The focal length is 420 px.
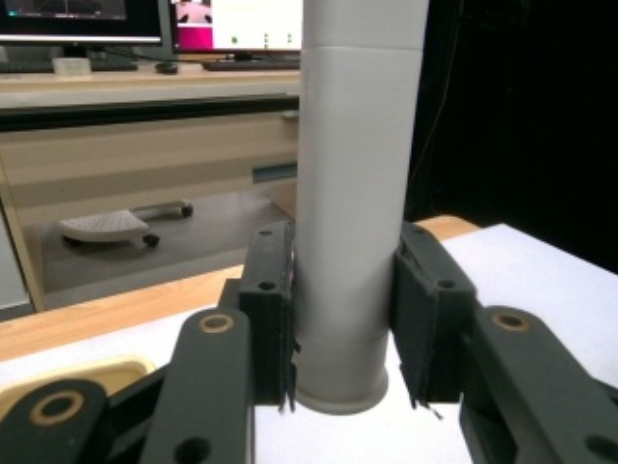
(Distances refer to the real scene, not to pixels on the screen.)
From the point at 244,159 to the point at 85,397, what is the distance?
1521 mm

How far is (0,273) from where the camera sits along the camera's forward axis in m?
1.216

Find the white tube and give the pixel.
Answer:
(356, 194)

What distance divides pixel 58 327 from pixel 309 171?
0.444 meters

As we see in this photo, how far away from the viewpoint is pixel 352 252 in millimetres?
89

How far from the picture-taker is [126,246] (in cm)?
176.1

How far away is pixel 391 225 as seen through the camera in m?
0.089

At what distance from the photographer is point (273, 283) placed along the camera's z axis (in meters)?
0.079

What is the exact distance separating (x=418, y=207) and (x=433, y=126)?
1.017 ft

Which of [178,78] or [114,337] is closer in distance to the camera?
[114,337]

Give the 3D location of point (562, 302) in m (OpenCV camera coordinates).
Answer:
(0.287, 0.080, 0.481)

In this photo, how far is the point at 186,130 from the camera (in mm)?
1383

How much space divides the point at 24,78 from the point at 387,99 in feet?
4.626

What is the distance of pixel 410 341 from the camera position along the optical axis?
0.084 metres

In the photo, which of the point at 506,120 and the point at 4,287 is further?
the point at 506,120

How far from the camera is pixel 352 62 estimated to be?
0.078 m

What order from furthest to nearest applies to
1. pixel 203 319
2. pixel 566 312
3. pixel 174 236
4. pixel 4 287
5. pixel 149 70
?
pixel 174 236 > pixel 149 70 > pixel 4 287 > pixel 566 312 > pixel 203 319

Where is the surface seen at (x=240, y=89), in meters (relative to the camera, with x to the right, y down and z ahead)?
(-0.225, -0.464, 1.361)
